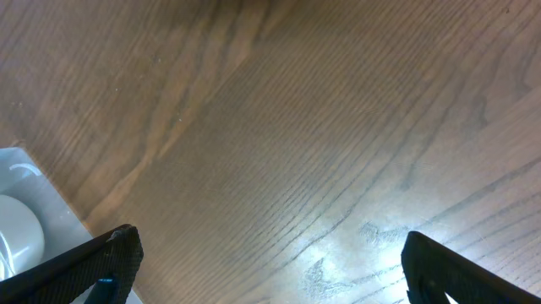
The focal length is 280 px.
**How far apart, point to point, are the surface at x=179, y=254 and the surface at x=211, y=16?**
243 millimetres

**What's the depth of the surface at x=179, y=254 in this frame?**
296 millimetres

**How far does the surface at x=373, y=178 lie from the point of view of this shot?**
241 millimetres

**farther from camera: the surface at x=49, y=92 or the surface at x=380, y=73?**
the surface at x=49, y=92

